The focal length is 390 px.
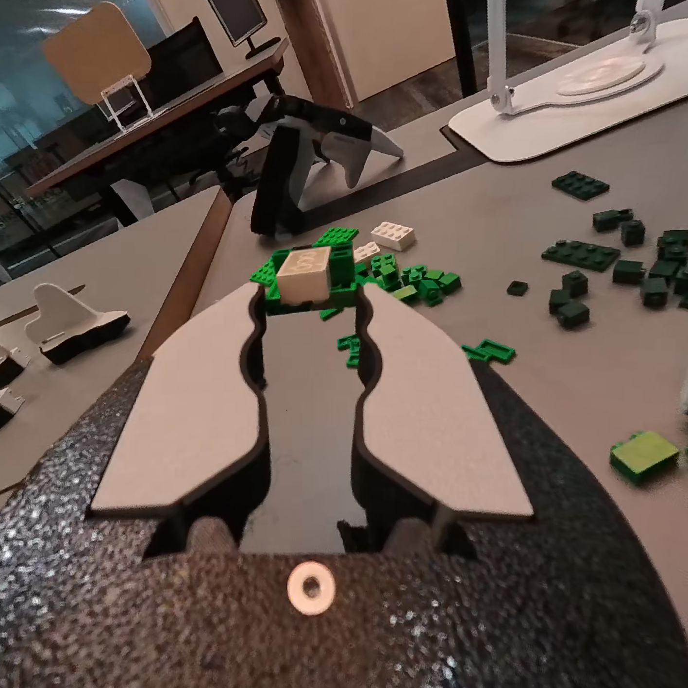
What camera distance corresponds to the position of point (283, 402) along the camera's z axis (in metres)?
0.23

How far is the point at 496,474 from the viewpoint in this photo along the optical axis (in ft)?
0.24

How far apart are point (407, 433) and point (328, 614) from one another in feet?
0.12

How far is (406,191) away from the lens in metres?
0.35

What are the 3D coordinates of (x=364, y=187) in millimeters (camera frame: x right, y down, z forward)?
(19, -162, 394)

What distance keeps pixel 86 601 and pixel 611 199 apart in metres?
0.30

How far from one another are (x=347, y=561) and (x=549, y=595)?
2.8cm

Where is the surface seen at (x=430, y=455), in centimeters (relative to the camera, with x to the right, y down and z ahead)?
(1.5, 2.0, 7.5)

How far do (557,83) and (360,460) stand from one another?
1.454ft

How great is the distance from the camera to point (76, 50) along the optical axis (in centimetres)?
126.8

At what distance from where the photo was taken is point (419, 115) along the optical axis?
2.51 meters

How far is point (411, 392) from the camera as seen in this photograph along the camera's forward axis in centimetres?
8.7

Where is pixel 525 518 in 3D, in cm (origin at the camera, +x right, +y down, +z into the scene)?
(2.8, 2.7, 6.7)

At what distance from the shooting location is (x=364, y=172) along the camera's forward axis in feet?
1.38

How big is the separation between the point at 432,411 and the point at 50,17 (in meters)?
4.55

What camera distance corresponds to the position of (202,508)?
65mm

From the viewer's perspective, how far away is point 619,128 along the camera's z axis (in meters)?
0.30
